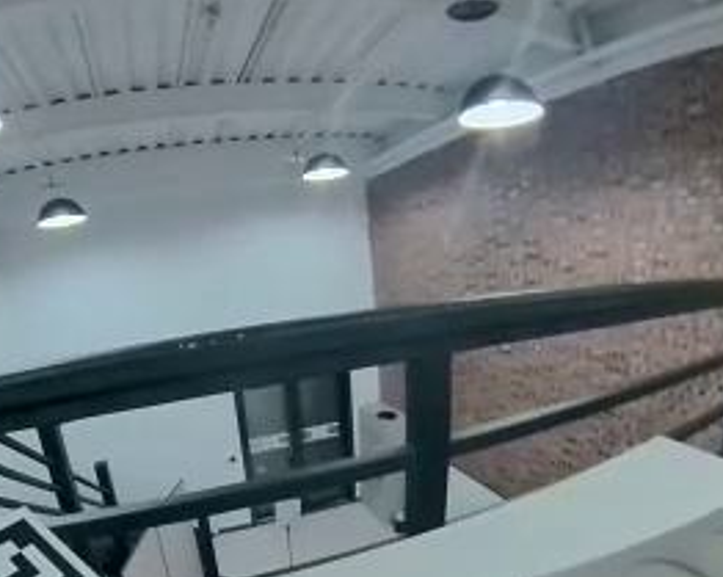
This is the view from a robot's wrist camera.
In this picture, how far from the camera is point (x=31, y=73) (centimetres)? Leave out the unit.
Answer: 247.0
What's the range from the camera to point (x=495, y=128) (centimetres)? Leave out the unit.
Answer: 418.1
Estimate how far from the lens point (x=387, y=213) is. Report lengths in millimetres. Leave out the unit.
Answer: 5850
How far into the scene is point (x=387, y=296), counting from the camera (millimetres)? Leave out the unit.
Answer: 6020
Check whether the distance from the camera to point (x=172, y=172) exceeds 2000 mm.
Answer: yes
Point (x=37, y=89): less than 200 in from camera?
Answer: yes
